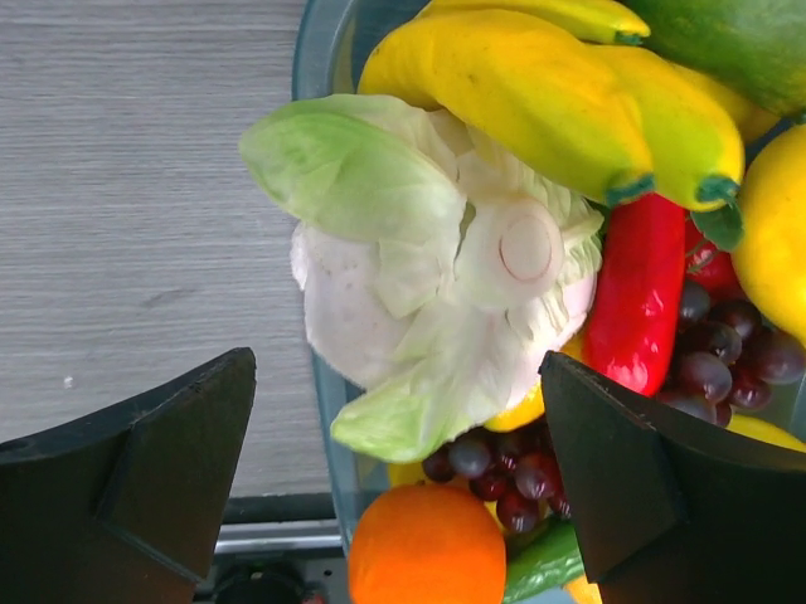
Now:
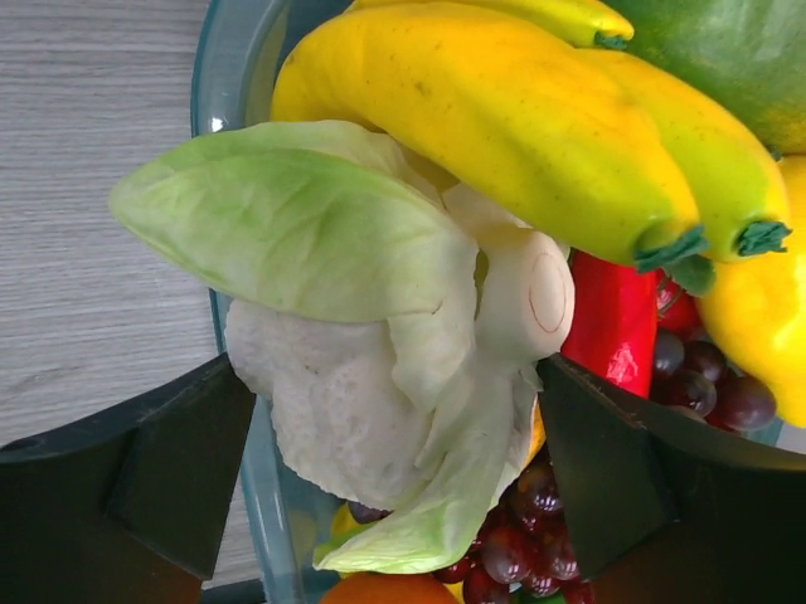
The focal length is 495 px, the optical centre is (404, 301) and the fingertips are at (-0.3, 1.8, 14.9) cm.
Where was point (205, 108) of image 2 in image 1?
[303, 78]
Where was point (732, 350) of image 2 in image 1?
[762, 303]
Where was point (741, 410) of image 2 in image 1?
[772, 364]
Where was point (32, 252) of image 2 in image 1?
[166, 193]
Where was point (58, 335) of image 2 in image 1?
[181, 263]
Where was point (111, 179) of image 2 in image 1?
[229, 135]
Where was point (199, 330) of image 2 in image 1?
[288, 267]
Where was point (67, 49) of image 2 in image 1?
[202, 30]
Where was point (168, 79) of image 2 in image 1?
[276, 53]
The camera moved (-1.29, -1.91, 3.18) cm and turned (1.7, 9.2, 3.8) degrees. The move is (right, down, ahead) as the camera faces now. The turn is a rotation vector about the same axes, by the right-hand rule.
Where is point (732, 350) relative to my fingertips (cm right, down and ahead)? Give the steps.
In image 1: (762, 303)
Lens distortion: small
Corrected for the turn = (762, 303) rotated by (-1.7, -9.2, -3.8) degrees = (653, 298)
Disparity in x = 653 - 732 = -79 px
Pixels from centre = 653 - 404 = 249 px
Depth = (focal length × move right - pixels from centre × move ahead) / disparity = (495 × (-1.29) - 249 × 3.18) / (-79) = (-638.55 - 791.82) / (-79) = -1430.37 / (-79) = 18.1 cm
Right of the camera = (x - centre x) × depth / focal length = (732 - 404) × 18.1 / 495 = 12.0 cm
Down from the camera = (y - centre y) × depth / focal length = (350 - 301) × 18.1 / 495 = 1.8 cm
Offset = (right, down, depth) - fingertips = (12.0, 1.8, 18.1) - (-0.3, 1.8, 14.9) = (12.3, 0.0, 3.2) cm
Between the fingers? no
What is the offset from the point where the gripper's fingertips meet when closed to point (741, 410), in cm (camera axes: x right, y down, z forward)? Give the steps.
In image 1: (772, 364)
Lens distortion: small
Corrected for the turn = (772, 364) rotated by (-1.7, -9.2, -3.8) degrees = (665, 352)
Disparity in x = 665 - 741 = -76 px
Pixels from centre = 665 - 404 = 261 px
Depth = (focal length × move right - pixels from centre × move ahead) / disparity = (495 × (-1.29) - 261 × 3.18) / (-76) = (-638.55 - 829.98) / (-76) = -1468.53 / (-76) = 19.3 cm
Right of the camera ≈ 13.3 cm
Down from the camera ≈ 4.3 cm
Offset = (right, down, depth) - fingertips = (13.3, 4.3, 19.3) - (-0.3, 1.8, 14.9) = (13.6, 2.5, 4.4) cm
Between the fingers? no
